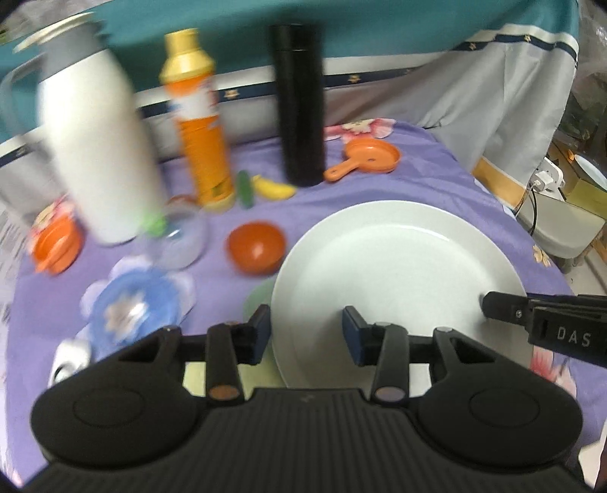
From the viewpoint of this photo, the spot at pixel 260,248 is 30.7 cm away.
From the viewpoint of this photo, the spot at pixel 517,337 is 14.8 cm away.
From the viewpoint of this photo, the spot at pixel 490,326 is 16.9 cm away.
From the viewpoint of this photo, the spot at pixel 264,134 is 45.1 cm away.
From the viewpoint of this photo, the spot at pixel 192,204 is 32.8 cm away.
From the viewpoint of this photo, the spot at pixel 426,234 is 20.7 cm away.
